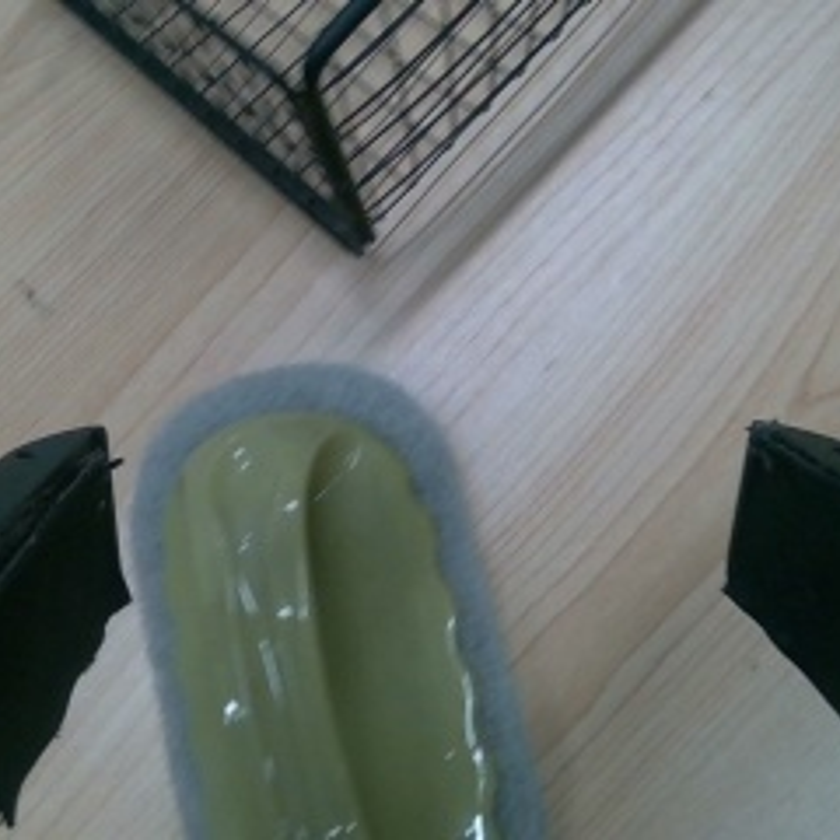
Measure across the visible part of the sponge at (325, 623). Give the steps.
Physical size ≈ 8.7 cm
Endpoints: (155, 666), (485, 583)
Size in the image = sqrt((485 - 155)^2 + (666 - 583)^2) = 340 px
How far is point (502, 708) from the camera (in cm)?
17.5
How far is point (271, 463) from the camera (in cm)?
14.9
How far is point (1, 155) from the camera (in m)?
0.229
